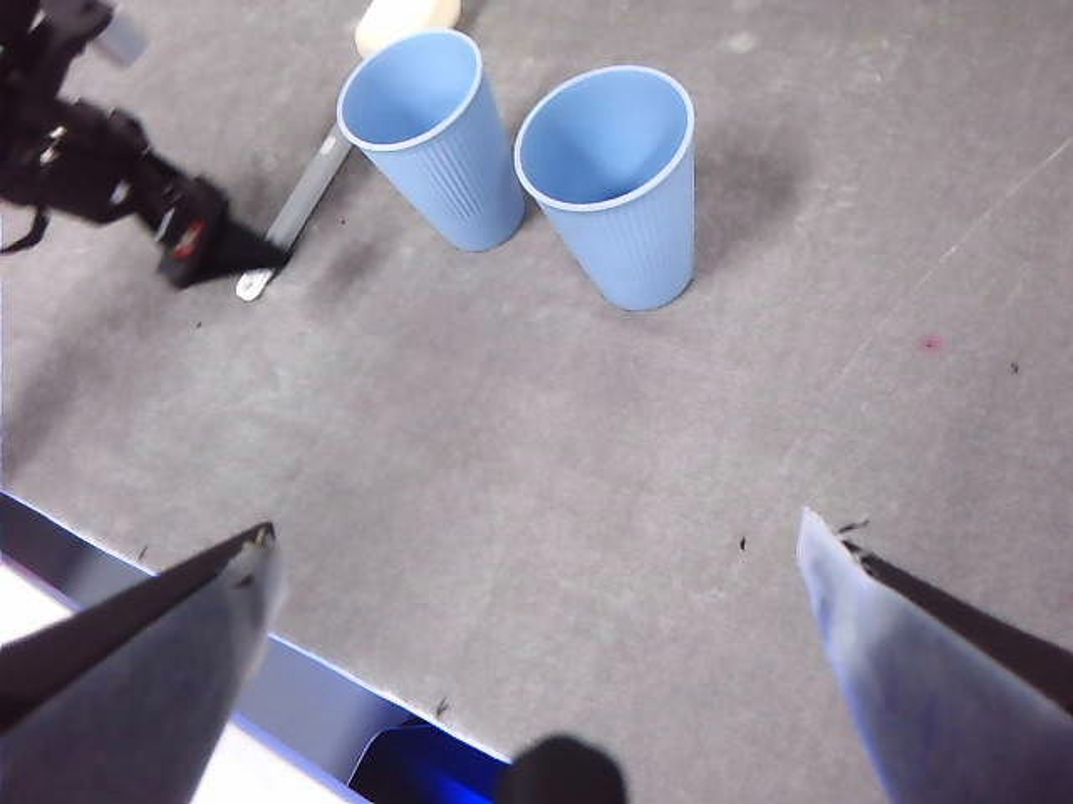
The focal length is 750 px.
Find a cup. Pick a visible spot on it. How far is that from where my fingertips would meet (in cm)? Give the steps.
Where the fingertips would meet: pixel (549, 545), depth ≈ 13.4 cm
Cup: pixel (606, 146), depth ≈ 38.6 cm
Ahead = object depth - fingertip depth = 38.6 - 13.4 = 25.2 cm
Right of the fingertips ≈ 2.9 cm
Down from the fingertips ≈ -15.5 cm
Distance = √(ahead² + right² + down²) = √(25.2² + 2.9² + (-15.5)²) = 29.7 cm
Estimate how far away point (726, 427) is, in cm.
38.0
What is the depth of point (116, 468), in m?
0.496
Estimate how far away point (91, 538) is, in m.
0.478
